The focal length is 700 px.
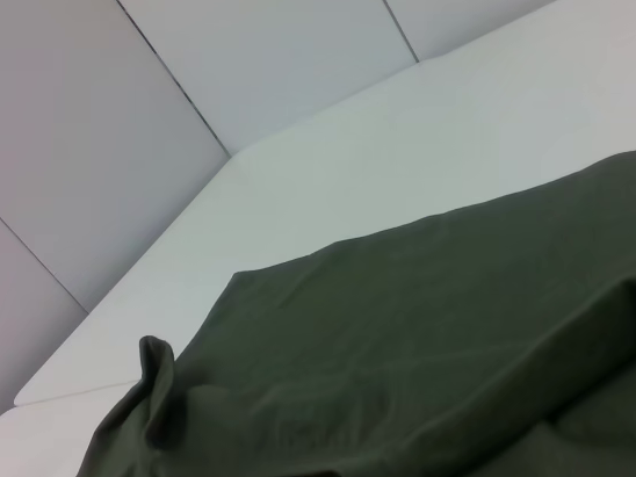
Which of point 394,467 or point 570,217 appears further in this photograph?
point 570,217

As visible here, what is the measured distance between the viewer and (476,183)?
1.899ft

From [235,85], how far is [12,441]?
2.103ft

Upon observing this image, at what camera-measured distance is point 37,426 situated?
0.718 metres

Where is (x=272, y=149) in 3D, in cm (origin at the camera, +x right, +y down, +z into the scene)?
(-7.3, -14.1, 111.5)

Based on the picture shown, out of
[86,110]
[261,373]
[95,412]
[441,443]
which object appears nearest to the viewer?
[441,443]

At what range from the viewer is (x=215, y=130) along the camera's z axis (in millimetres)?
1219

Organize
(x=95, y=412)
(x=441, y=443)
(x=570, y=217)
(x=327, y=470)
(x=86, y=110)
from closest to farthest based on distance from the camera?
1. (x=441, y=443)
2. (x=327, y=470)
3. (x=570, y=217)
4. (x=95, y=412)
5. (x=86, y=110)

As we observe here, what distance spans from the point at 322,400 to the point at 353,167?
40.5 cm

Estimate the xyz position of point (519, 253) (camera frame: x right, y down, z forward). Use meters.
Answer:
(0.130, 0.010, 0.456)

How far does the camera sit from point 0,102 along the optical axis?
3.183 feet

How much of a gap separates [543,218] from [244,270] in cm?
35.2

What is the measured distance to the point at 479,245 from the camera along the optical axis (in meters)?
0.495

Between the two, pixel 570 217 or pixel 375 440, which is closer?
pixel 375 440

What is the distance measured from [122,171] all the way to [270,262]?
0.470 meters

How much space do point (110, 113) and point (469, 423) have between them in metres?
0.907

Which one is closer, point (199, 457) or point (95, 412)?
point (199, 457)

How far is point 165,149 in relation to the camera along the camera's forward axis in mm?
1152

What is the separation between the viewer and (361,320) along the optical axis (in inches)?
19.85

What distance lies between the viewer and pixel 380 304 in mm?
507

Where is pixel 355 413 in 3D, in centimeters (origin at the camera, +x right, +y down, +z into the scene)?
(2.2, 10.4, 41.5)

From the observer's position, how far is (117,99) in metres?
1.105

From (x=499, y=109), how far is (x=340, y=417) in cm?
38.9
